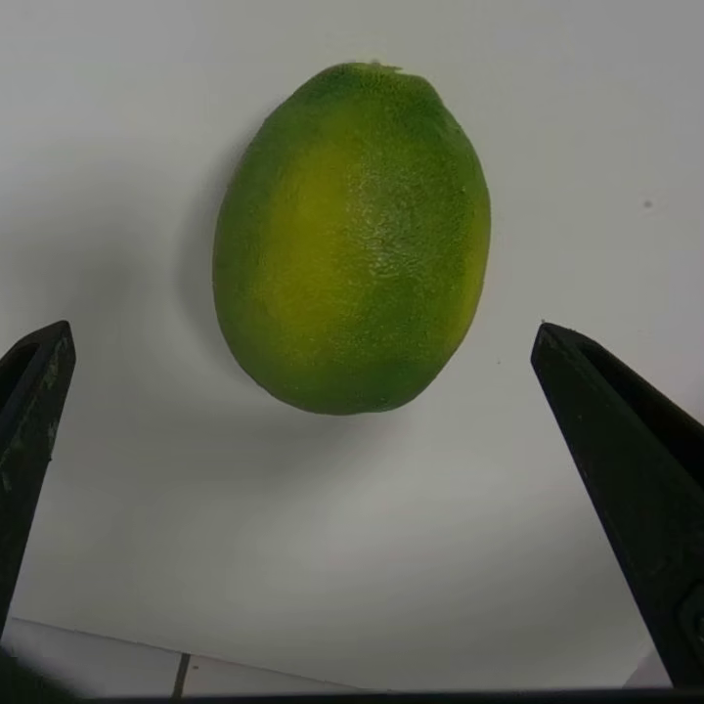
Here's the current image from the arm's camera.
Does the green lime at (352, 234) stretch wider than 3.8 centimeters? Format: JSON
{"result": true}
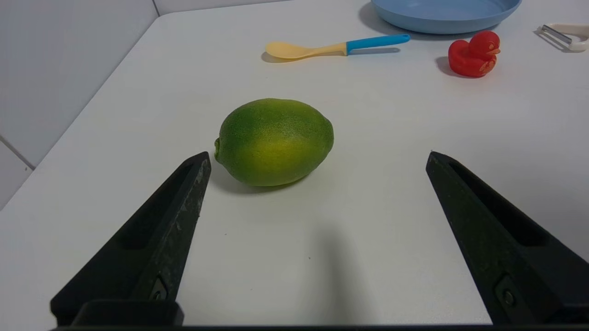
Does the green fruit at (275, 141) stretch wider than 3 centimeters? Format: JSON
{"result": true}
